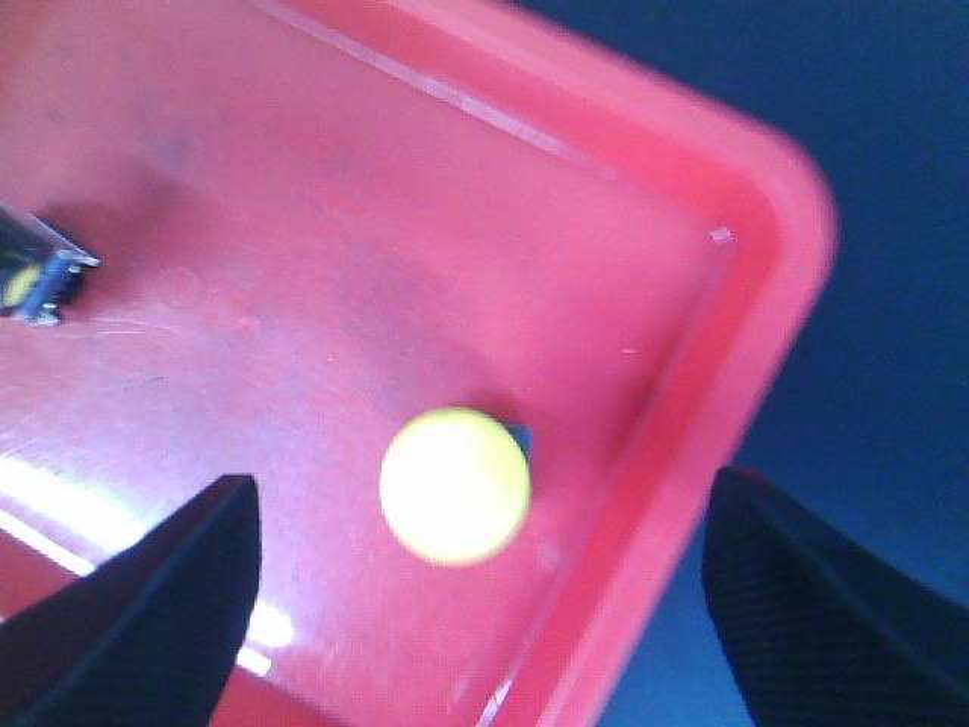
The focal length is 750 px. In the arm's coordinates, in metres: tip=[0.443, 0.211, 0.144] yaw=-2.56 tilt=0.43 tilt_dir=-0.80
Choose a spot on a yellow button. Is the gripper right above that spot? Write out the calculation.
Yellow button: pixel (456, 483)
Where the gripper would land: (499, 469)
Error right in the picture ≈ -0.012 m
Error up in the picture ≈ -0.004 m
Picture right, in the arm's axes = (cos(yaw), sin(yaw)) = (cos(-2.56), sin(-2.56)) = (-0.836, -0.549)
Picture up, in the arm's axes = (-sin(yaw), cos(yaw)) = (0.549, -0.836)
Move = error right * picture right + error up * picture up = -0.012 * (-0.836, -0.549) + (-0.004) * (0.549, -0.836) = (0.008, 0.010) m
New position = tip + move = (0.443, 0.211) + (0.008, 0.010) = (0.451, 0.221) m
Length of the move = sqrt(0.008^2 + 0.010^2) = 0.013 m
Lined up (within 0.02 m)? 0.013 < 0.02, so yes
